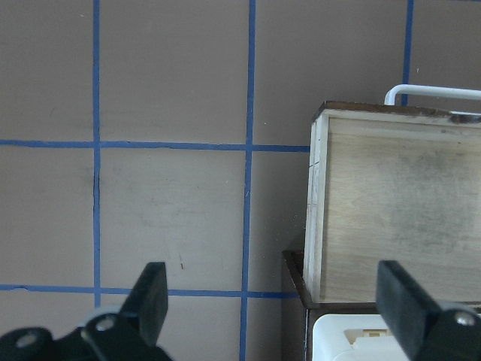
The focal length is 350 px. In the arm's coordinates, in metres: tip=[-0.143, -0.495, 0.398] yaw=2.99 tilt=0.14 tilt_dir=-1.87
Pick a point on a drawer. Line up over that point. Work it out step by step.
Drawer: at (398, 218)
Where the gripper would land: (254, 187)
Offset right in the picture: about 0.178 m
Offset up in the picture: about -0.031 m
Picture right, in the arm's axes = (cos(yaw), sin(yaw)) = (cos(2.99), sin(2.99)) = (-0.989, 0.151)
Picture up, in the arm's axes = (-sin(yaw), cos(yaw)) = (-0.151, -0.989)
Move = offset right * picture right + offset up * picture up = 0.178 * (-0.989, 0.151) + (-0.031) * (-0.151, -0.989) = (-0.171, 0.058) m
Target = tip + move = (-0.143, -0.495) + (-0.171, 0.058) = (-0.314, -0.437) m
Distance to move = sqrt((-0.171)^2 + 0.058^2) = 0.181 m
Already lined up (within 0.02 m)? 0.181 >= 0.02, so no
